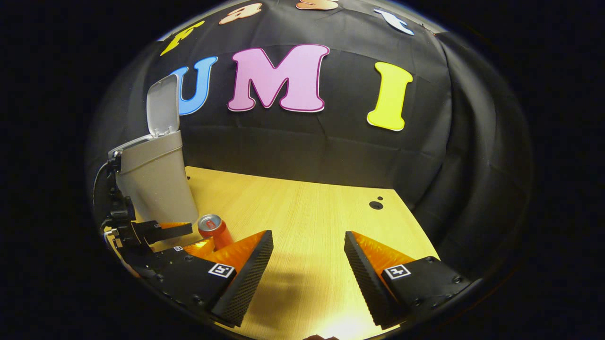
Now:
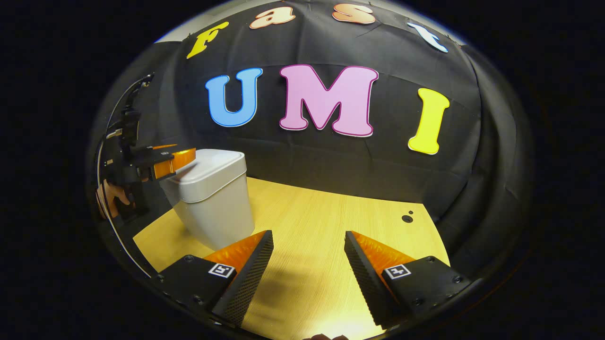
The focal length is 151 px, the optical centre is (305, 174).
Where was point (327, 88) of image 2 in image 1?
[275, 66]
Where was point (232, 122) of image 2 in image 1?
[186, 110]
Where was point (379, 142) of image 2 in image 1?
[335, 119]
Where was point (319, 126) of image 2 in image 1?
[266, 104]
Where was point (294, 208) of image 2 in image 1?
[243, 196]
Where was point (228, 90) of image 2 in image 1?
[185, 80]
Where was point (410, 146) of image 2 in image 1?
[370, 121]
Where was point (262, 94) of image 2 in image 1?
[214, 79]
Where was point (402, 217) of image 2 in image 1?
[370, 203]
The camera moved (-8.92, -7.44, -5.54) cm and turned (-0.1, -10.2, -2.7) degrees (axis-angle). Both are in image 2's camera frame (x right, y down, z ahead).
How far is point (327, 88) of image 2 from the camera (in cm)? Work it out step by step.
Match in image 1: (275, 66)
Lens distortion: too large to triangulate
Depth by eye ≈ 43.8 cm
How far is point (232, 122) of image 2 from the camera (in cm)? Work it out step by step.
Match in image 1: (186, 110)
Lens distortion: too large to triangulate
Depth by eye ≈ 58.7 cm
